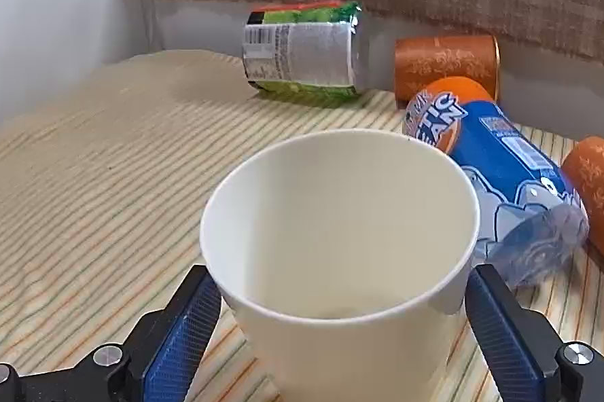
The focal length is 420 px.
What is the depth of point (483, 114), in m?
0.217
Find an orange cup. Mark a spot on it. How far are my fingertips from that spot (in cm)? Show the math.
Where the fingertips would meet: at (347, 276), depth ~ 12.9 cm
Orange cup: at (420, 60), depth ~ 31.9 cm
Forward = object depth - fingertip depth = 31.9 - 12.9 = 19.0 cm
Right of the fingertips ~ 5.9 cm
Down from the fingertips ~ -11.6 cm
Total distance = sqrt(forward**2 + right**2 + down**2) = sqrt(19.0**2 + 5.9**2 + (-11.6)**2) = 23.0 cm
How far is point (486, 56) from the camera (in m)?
0.306
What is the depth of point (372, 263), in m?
0.152
